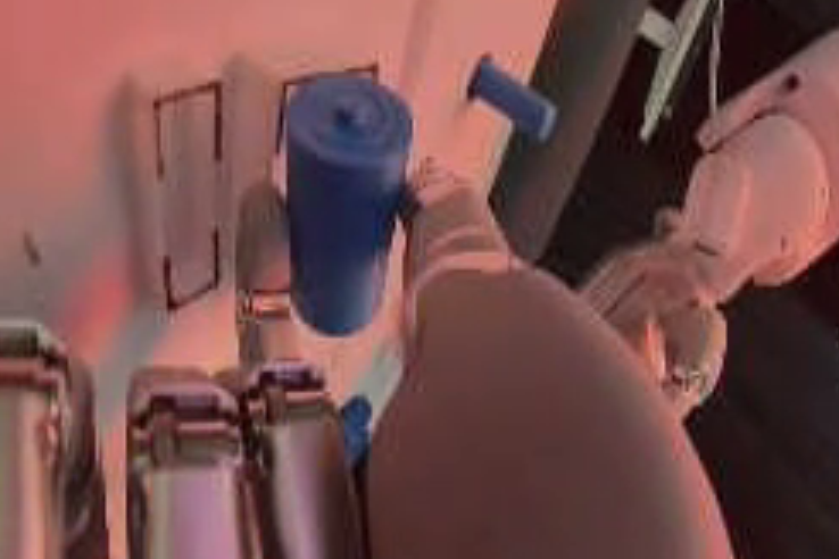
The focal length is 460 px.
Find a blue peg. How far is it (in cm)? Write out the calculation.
Location: (513, 97)
Edges: (475, 73), (551, 130)
Apparent size = √((551 − 475)² + (130 − 73)²) = 95 px
Real size ≈ 4.4 cm
Depth = focal length × real size / apparent size = 460 × 4.4 / 95 = 21.3 cm
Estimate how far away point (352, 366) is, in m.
0.298
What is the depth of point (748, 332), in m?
1.324
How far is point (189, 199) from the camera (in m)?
0.118
